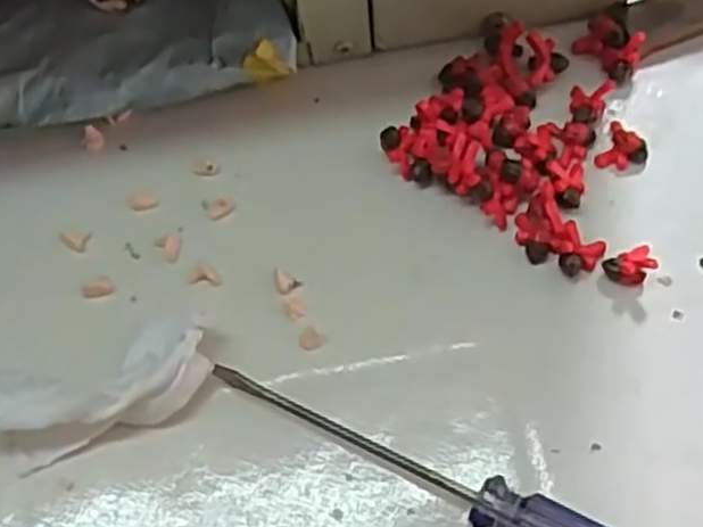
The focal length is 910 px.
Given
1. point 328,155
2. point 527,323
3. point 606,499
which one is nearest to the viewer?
point 606,499

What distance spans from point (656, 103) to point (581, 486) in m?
0.121

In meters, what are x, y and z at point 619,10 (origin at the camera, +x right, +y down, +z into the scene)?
(0.084, -0.079, 0.284)

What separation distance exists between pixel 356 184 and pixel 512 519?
10.8 centimetres

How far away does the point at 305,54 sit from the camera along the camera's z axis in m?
0.286

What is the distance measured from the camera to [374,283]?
0.257 m

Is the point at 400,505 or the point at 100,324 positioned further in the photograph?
the point at 100,324

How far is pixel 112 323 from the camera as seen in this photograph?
0.256 meters

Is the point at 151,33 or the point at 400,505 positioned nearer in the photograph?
the point at 400,505

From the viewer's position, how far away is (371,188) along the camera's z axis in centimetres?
27.1

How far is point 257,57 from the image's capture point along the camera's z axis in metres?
0.266

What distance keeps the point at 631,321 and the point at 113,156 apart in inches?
6.33

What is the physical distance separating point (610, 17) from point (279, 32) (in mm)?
101

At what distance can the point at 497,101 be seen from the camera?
271 millimetres

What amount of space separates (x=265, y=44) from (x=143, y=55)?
0.040 m

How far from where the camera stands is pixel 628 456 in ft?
0.759

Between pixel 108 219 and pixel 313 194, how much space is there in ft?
0.199

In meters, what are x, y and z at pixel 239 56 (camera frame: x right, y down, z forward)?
(-0.033, -0.061, 0.274)

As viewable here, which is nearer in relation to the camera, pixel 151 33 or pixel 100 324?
pixel 100 324

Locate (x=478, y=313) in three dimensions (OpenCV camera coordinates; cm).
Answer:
(3.5, 1.4, 25.3)

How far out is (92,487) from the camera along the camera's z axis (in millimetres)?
240

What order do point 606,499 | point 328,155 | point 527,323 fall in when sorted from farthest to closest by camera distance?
point 328,155 > point 527,323 > point 606,499

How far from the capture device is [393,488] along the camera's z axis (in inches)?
9.15
